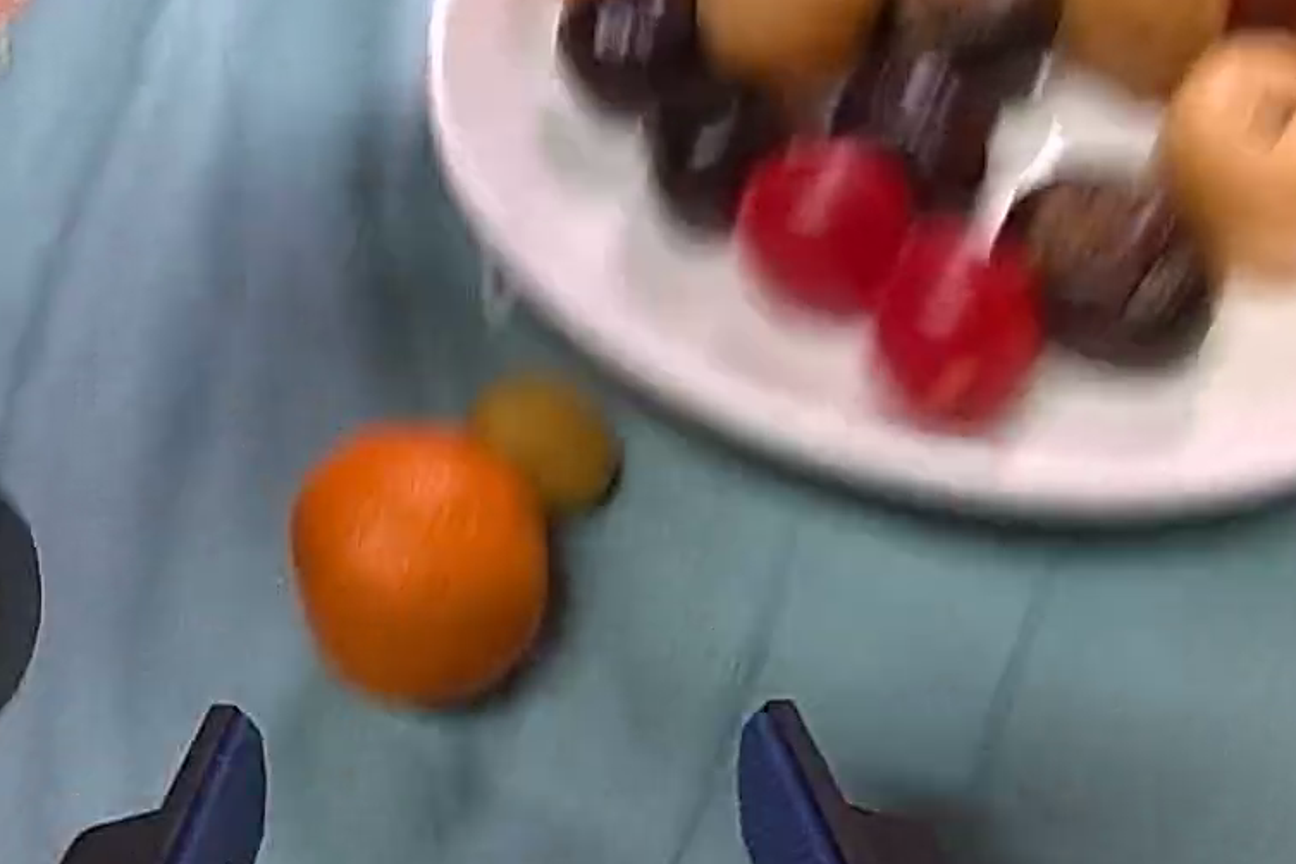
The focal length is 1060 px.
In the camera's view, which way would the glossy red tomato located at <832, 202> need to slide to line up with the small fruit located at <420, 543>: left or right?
Left
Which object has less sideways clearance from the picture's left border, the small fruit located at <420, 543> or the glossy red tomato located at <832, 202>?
The small fruit
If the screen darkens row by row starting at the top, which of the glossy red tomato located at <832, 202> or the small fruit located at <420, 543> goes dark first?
The glossy red tomato
